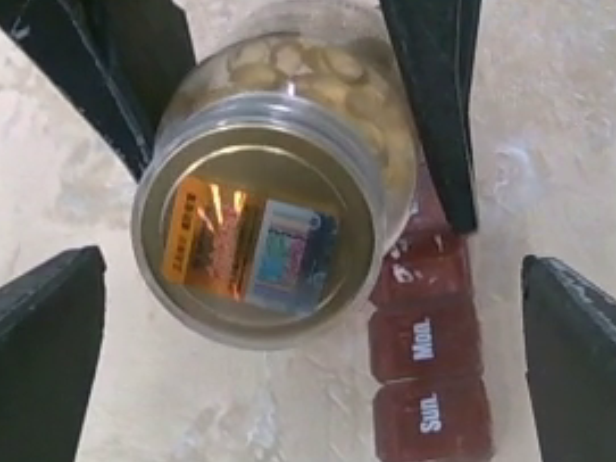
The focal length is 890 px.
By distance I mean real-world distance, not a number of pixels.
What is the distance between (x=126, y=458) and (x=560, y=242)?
0.620 feet

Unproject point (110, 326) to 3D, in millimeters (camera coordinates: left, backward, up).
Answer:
(84, -389, -40)

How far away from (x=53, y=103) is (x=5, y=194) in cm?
5.3

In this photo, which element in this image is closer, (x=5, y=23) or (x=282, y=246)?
(x=282, y=246)

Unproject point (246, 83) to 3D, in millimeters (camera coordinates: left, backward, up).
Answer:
(11, -160, 27)

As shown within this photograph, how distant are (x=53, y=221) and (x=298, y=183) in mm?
311

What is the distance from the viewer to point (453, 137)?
174mm

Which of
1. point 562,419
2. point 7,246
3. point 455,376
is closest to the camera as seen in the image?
point 562,419

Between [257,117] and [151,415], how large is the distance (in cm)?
25.2

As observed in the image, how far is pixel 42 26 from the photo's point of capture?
0.162 metres

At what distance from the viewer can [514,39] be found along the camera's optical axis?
388mm

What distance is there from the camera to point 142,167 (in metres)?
0.182

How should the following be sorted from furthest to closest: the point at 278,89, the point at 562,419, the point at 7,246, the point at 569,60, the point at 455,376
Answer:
the point at 7,246, the point at 569,60, the point at 455,376, the point at 278,89, the point at 562,419

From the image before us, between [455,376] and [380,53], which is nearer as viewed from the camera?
[380,53]

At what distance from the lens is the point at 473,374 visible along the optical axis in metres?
0.307

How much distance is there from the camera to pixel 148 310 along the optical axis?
1.266 ft

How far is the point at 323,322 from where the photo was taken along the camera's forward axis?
5.65 inches

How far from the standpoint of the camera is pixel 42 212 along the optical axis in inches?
16.81

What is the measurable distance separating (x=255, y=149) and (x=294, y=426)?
227 mm

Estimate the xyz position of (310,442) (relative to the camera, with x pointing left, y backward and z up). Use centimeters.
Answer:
(-0.1, -34.0, -7.8)

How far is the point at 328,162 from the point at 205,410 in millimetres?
243

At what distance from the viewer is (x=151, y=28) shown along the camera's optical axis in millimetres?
193

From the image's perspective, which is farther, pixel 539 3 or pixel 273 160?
pixel 539 3
